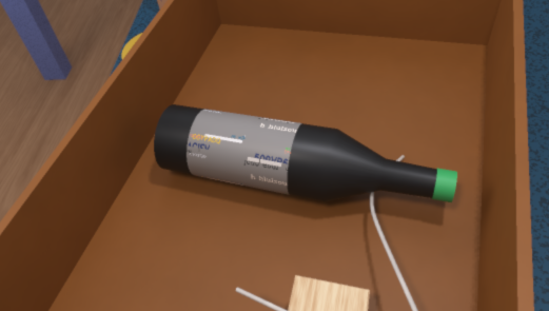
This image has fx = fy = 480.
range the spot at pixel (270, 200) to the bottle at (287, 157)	7.5cm
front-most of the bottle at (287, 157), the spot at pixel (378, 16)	the bottle at (287, 157)
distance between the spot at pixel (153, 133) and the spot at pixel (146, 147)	2.1cm
